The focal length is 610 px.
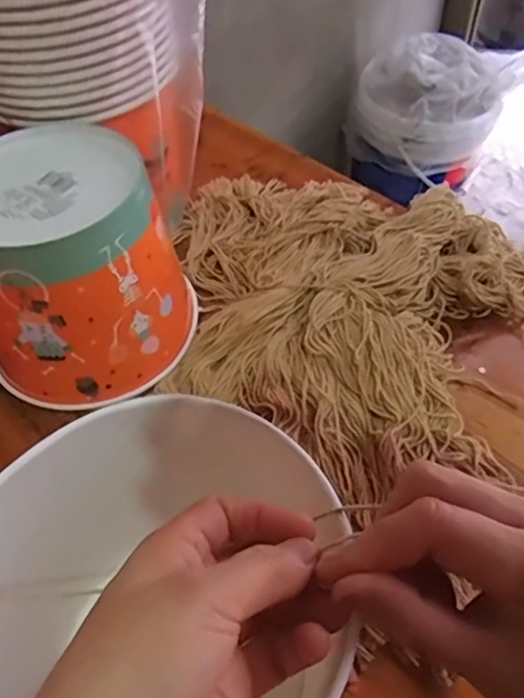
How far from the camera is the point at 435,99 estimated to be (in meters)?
1.231

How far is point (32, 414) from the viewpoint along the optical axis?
0.432m

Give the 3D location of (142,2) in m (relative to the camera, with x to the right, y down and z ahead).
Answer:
(-0.078, -0.224, 0.401)

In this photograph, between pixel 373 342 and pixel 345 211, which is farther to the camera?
pixel 345 211

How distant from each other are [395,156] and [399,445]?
108.4 centimetres

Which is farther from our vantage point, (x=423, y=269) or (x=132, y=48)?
(x=423, y=269)

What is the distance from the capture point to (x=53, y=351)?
39.7cm

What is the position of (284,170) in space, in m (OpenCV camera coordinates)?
(0.023, -0.181, 0.623)

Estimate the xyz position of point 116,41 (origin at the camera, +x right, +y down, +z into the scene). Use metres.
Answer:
(-0.097, -0.204, 0.410)

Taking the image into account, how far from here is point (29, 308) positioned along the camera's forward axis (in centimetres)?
37.2

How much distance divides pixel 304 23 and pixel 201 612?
131.7cm

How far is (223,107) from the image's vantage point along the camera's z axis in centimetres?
120.8

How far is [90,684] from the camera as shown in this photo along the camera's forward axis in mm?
157

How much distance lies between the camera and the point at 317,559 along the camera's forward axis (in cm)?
22.3

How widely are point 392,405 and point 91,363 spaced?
20.1cm

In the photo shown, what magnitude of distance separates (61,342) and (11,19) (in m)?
0.207

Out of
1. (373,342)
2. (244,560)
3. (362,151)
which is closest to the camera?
(244,560)

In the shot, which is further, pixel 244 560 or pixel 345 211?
pixel 345 211

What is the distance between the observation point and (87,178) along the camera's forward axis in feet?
1.304

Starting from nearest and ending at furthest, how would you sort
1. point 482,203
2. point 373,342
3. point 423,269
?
point 373,342
point 423,269
point 482,203

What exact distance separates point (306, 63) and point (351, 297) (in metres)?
1.052

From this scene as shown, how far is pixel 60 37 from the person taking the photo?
0.402 meters

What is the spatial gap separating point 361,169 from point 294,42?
0.980ft
